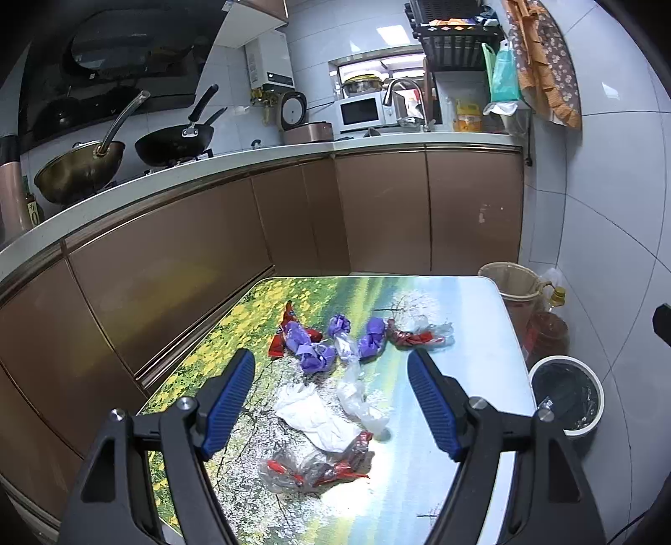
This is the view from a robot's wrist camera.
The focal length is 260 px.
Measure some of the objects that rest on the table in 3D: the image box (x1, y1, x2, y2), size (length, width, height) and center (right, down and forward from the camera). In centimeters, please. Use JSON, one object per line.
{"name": "clear plastic bag", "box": [258, 431, 372, 493], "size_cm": [12.9, 5.2, 3.4], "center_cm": [-2.3, 20.2, 20.8]}
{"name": "white plastic bag", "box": [273, 383, 361, 452], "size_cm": [12.8, 5.5, 3.5], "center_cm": [-2.6, 17.0, 27.4]}
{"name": "purple plastic bag", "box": [296, 343, 336, 374], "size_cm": [5.2, 3.1, 5.4], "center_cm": [-2.8, 12.1, 35.0]}
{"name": "clear plastic bag", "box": [387, 315, 454, 349], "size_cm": [10.4, 3.8, 4.0], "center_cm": [13.0, 9.1, 36.9]}
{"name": "purple plastic bag", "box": [358, 317, 385, 358], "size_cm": [5.9, 2.9, 3.9], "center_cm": [5.6, 10.3, 37.3]}

